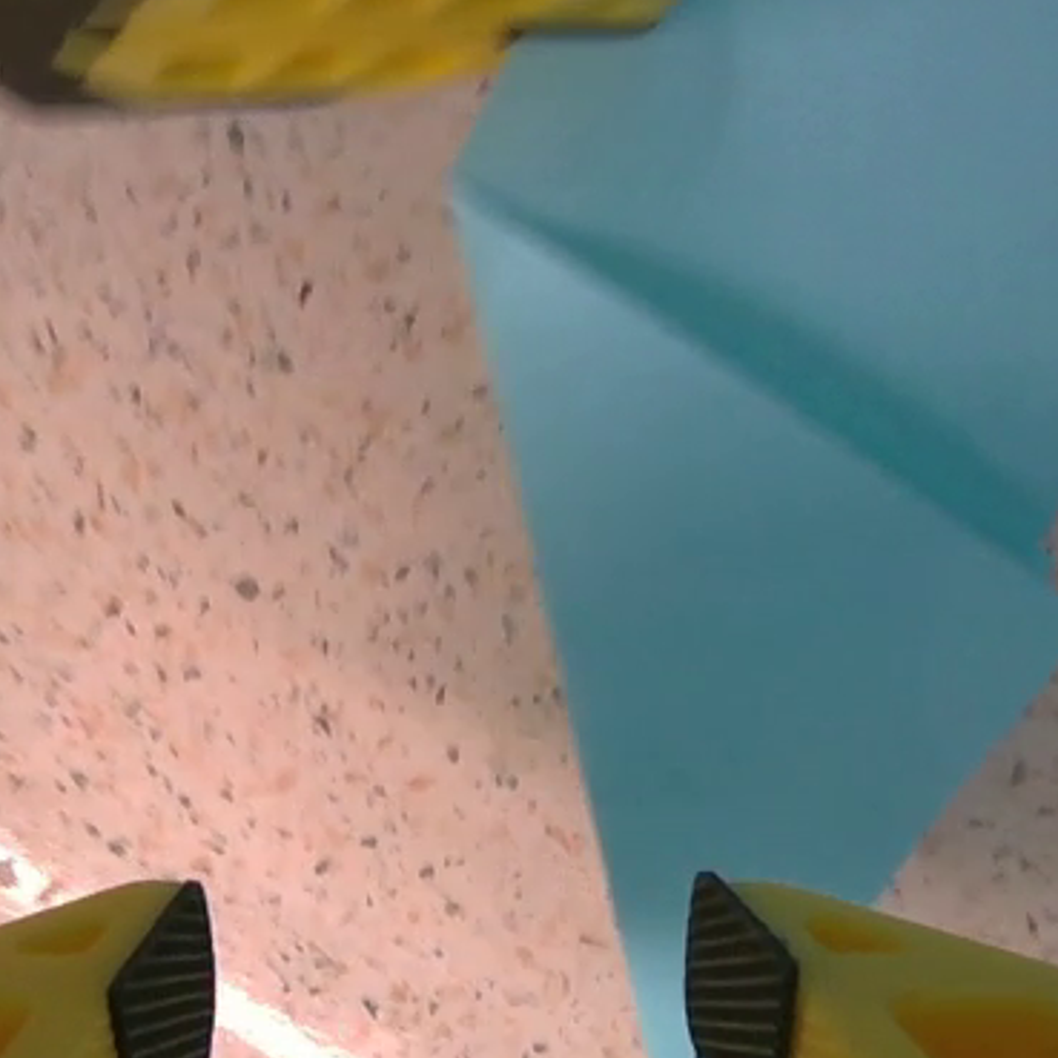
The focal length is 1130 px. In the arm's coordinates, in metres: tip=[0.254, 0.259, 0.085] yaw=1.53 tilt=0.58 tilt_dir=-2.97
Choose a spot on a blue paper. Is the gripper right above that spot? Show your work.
Blue paper: pixel (835, 637)
Going straight down, the gripper lands at: (521, 805)
Gap right in the image ~ 0.040 m
Gap up in the image ~ 0.025 m
Image right, in the arm's axes = (cos(yaw), sin(yaw)) = (cos(1.53), sin(1.53)) = (0.041, 0.999)
Image up, in the arm's axes = (-sin(yaw), cos(yaw)) = (-0.999, 0.041)
Move = gap right * image right + gap up * image up = 0.040 * (0.041, 0.999) + 0.025 * (-0.999, 0.041) = (-0.023, 0.041) m
New position = tip + move = (0.254, 0.259) + (-0.023, 0.041) = (0.231, 0.300) m
Distance to move = sqrt((-0.023)**2 + 0.041**2) = 0.047 m
Lined up (within 0.02 m)? 0.047 >= 0.02, so no
